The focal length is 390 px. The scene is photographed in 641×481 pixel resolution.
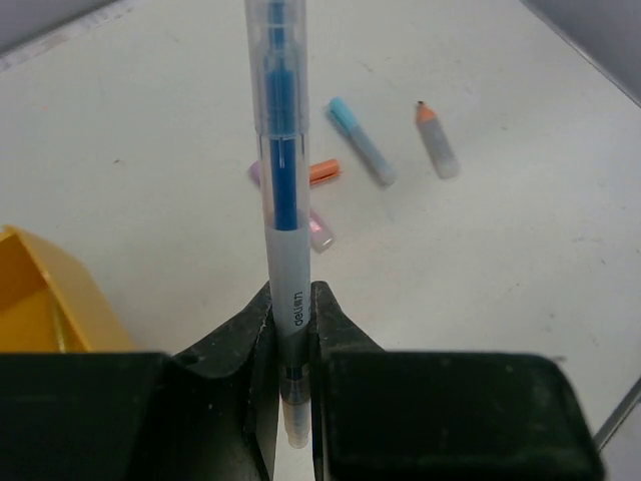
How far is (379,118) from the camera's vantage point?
18.60 inches

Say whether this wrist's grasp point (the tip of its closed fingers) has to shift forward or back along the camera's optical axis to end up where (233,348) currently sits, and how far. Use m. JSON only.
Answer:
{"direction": "back", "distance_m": 0.067}

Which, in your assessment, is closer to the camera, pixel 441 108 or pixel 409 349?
pixel 409 349

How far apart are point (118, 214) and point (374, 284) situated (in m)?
0.271

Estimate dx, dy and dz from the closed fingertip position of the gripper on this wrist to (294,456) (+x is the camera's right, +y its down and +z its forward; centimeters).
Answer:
(-1.1, 17.4, 20.2)

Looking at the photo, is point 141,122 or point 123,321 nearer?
point 123,321

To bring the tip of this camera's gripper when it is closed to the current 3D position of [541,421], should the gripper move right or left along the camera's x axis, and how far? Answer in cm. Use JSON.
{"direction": "right", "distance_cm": 2.4}

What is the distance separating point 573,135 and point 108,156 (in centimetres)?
56.2

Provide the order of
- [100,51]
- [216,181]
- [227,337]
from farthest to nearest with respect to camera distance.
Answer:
[100,51], [216,181], [227,337]

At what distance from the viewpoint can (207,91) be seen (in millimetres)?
455

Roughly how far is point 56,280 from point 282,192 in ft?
0.627

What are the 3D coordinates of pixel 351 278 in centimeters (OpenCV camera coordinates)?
(4.0, 3.5, 40.9)

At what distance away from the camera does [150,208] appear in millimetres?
404

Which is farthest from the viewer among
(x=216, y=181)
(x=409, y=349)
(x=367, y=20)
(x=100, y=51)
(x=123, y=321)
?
(x=367, y=20)

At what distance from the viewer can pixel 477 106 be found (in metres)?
0.496

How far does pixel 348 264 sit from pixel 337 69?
0.815 feet

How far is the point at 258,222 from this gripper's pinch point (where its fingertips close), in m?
0.272

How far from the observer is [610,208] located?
475mm

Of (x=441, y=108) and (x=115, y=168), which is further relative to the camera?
(x=441, y=108)

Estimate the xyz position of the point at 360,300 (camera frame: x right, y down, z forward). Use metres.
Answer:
(0.048, 0.057, 0.403)

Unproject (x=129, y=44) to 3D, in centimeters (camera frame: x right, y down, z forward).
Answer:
(-21.7, -23.7, 46.2)

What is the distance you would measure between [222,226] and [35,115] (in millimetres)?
240

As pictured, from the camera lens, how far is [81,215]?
39.4cm

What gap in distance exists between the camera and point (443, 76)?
19.84 inches

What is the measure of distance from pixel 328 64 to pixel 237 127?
0.145m

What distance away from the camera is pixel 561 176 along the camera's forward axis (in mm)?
480

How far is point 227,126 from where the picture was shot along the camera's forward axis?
0.444m
